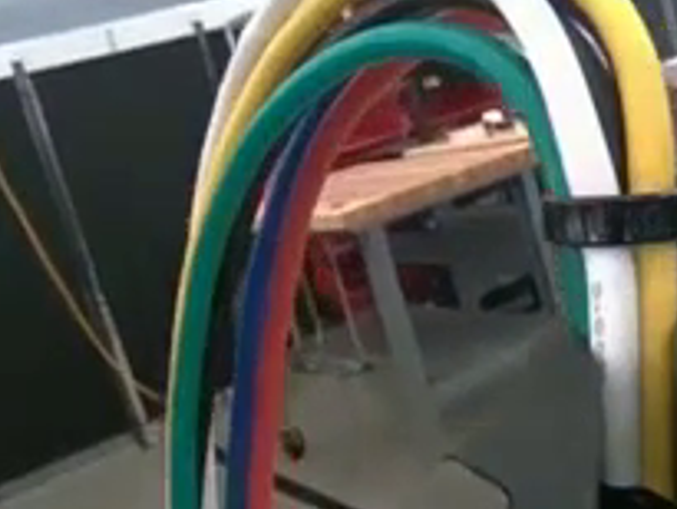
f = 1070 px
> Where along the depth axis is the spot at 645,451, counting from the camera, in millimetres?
88
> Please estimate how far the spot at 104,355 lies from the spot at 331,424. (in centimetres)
113.7
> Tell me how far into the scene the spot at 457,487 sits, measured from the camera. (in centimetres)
7.1
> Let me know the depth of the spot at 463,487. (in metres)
0.071
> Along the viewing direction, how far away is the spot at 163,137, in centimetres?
505.8
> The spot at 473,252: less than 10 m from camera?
yes
